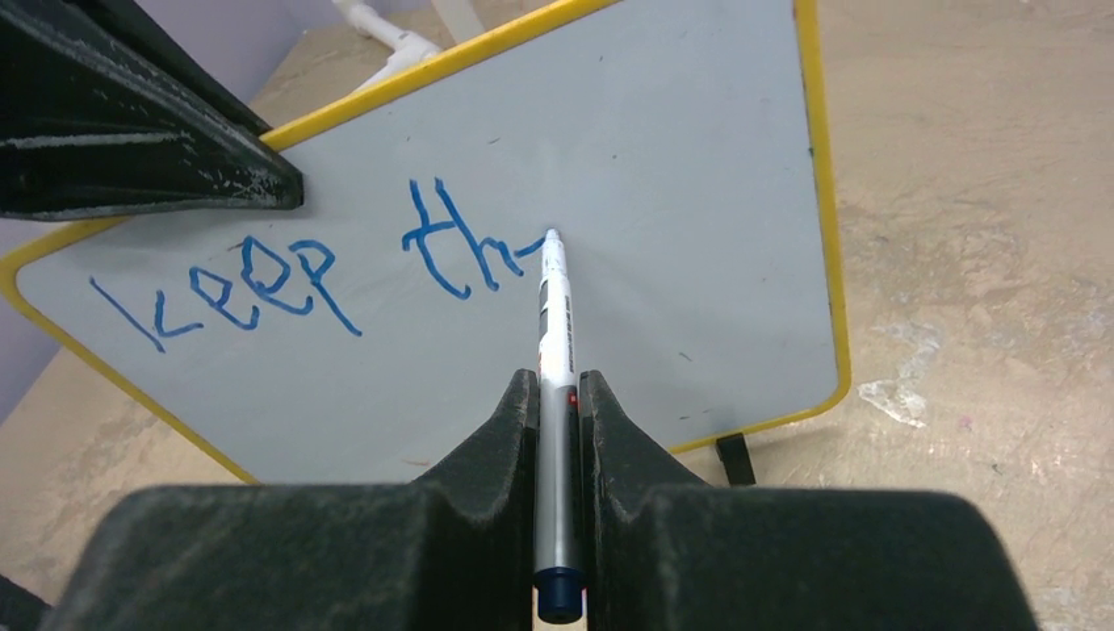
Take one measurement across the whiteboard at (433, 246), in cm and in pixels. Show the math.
True size ≈ 30.7 cm
Edges: (13, 298), (830, 198)
Size in the image = √((830 - 13)² + (298 - 198)²) = 823 px
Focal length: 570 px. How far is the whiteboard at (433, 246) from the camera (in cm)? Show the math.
Depth = focal length × true size / size in the image = 570 × 30.7 / 823 = 21.3 cm
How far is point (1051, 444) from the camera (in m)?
0.250
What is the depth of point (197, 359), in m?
0.237
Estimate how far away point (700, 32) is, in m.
0.168
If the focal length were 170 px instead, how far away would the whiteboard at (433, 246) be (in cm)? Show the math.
Depth = focal length × true size / size in the image = 170 × 30.7 / 823 = 6.3 cm
